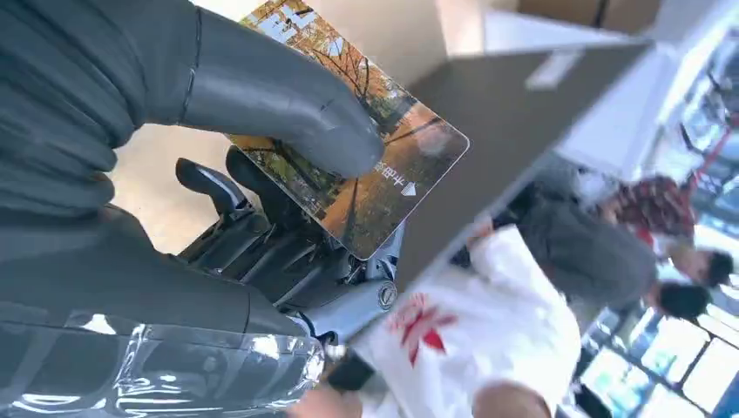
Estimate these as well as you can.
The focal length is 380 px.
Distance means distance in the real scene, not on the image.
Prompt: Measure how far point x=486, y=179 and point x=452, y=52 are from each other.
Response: ~11.7 inches

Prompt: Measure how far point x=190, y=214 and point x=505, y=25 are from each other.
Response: ~17.2 inches

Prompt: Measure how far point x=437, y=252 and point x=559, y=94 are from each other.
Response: ~6.5 inches

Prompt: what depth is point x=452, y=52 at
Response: ~19.5 inches

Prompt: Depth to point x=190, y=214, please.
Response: ~14.8 inches

